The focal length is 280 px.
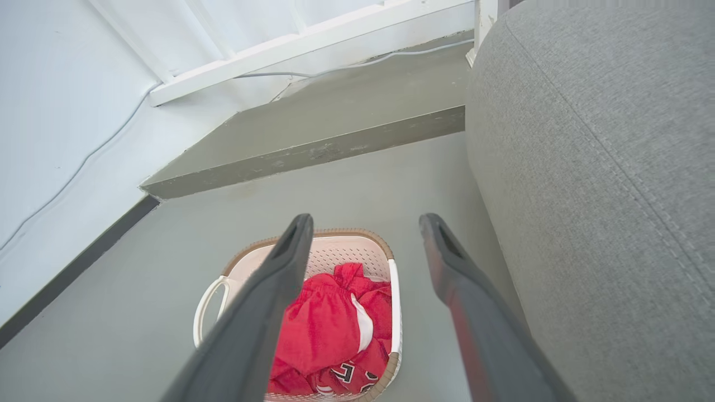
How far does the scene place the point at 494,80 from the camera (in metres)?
0.298

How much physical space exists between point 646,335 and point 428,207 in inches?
16.59

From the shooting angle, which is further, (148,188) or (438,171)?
(148,188)

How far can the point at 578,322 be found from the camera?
0.183 metres

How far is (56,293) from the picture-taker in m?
0.770

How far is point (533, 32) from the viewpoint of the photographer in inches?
10.48

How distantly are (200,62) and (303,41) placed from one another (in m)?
0.360

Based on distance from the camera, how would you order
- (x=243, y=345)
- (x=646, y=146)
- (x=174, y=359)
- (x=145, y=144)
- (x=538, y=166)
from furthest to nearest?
(x=145, y=144) → (x=174, y=359) → (x=538, y=166) → (x=646, y=146) → (x=243, y=345)

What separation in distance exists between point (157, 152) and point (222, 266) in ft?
1.495

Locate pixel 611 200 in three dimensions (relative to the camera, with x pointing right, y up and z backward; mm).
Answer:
(159, -2, -166)

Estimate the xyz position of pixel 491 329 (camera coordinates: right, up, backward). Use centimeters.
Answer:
(3.2, -3.2, -6.5)

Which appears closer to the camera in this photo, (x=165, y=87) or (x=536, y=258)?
(x=536, y=258)

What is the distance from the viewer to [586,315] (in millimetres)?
174

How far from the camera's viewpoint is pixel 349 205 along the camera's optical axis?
625mm

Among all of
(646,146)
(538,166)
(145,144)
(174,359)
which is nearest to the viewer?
(646,146)

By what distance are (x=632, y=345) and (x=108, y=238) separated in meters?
1.150

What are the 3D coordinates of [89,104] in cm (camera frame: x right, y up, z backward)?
(-67.5, 23.4, -65.4)

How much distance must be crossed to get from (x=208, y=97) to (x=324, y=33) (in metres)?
0.453

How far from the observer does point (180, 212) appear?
0.804 meters

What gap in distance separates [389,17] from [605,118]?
533mm

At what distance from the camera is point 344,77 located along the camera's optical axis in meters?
0.835

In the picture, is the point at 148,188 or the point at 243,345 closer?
the point at 243,345

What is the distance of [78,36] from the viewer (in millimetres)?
583
